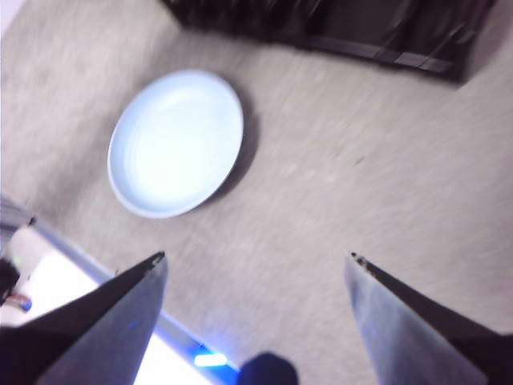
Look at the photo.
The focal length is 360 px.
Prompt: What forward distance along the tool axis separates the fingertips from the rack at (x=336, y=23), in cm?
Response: 37.4 cm

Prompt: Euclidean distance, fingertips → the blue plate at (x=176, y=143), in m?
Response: 0.382 m

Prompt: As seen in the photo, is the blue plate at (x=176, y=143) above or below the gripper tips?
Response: above

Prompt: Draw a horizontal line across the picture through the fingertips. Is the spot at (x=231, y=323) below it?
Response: yes

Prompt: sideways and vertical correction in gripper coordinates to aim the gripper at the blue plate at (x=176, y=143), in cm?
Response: 11.5 cm to the left, 4.4 cm down

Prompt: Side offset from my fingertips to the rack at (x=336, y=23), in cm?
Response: 9.1 cm to the right

